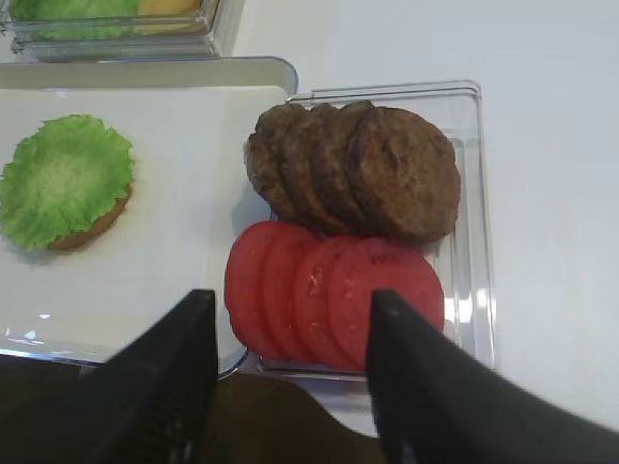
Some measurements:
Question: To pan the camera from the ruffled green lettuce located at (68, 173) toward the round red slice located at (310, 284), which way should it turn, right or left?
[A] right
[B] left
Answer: [A]

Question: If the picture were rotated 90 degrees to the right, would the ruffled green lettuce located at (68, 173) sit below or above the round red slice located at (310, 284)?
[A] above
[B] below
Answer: [A]

